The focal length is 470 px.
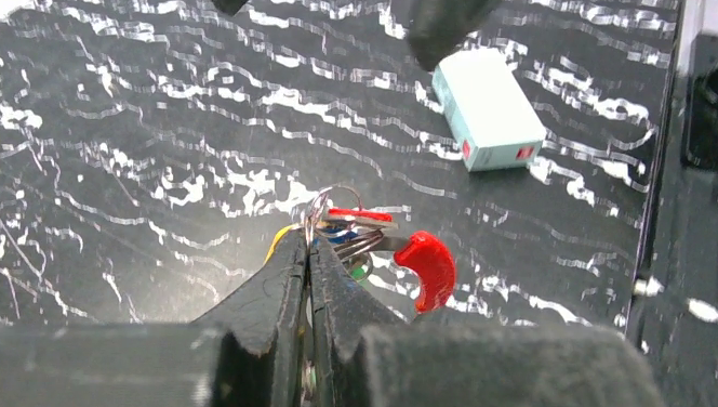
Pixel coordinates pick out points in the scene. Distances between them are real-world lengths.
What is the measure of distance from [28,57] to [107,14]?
4.10 inches

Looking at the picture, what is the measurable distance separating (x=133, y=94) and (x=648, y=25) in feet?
1.793

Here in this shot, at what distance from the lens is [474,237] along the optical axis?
35.1cm

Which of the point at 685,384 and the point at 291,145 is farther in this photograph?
the point at 291,145

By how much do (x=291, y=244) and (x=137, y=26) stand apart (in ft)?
1.605

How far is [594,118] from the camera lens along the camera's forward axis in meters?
0.432

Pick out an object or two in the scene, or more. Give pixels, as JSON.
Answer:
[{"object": "keyring", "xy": [331, 199]}]

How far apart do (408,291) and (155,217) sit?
0.199 metres

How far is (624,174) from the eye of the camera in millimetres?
393

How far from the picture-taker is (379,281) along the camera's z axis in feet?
1.070

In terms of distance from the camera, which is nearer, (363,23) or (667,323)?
(667,323)

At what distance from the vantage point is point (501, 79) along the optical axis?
409 mm

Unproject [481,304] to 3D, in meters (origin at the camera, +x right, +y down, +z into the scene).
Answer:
(0.080, 0.066, 0.319)

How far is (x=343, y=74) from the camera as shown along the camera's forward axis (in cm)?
45.9

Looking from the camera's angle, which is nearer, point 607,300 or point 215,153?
point 607,300

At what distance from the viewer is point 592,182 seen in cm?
38.7

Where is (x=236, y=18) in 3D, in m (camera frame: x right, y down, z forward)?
(-0.140, -0.211, 0.515)

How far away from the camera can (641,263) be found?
34.5 centimetres
